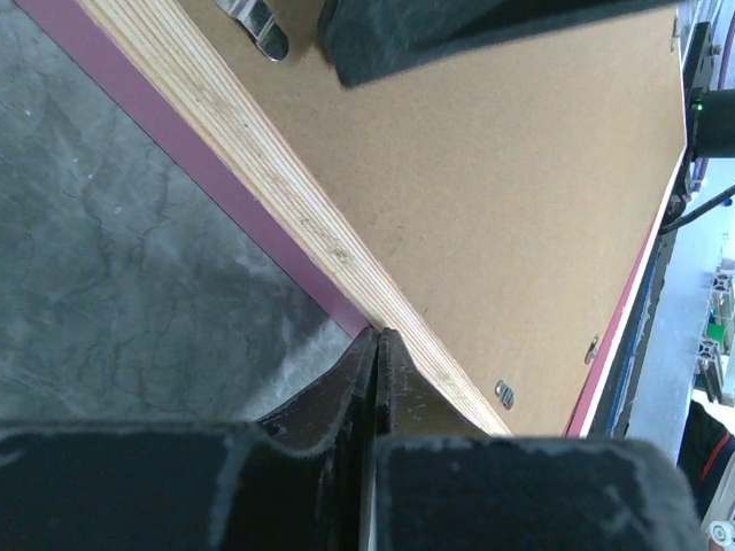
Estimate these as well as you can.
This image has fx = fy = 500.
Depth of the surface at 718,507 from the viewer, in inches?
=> It's 35.0 inches away.
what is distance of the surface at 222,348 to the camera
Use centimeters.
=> About 13.3 centimeters.
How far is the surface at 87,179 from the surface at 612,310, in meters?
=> roughly 0.330 meters
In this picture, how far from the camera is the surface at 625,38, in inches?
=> Roughly 10.9 inches.
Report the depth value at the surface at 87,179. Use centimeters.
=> Maybe 10.5 centimeters.
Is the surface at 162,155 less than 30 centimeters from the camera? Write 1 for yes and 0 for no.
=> 1
